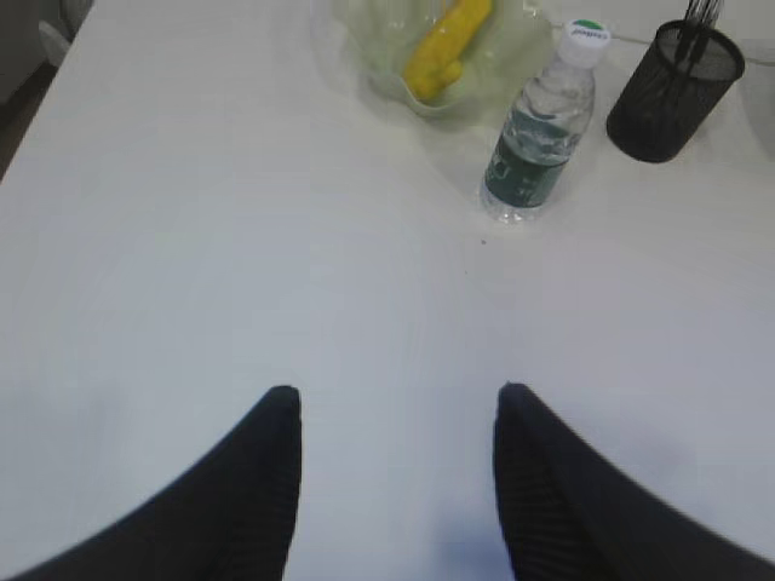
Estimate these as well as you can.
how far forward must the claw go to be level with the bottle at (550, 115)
Approx. 342 mm.
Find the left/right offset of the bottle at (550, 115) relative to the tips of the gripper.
Estimate: 113 mm right.
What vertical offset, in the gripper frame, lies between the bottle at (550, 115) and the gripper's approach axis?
About 22 mm up.
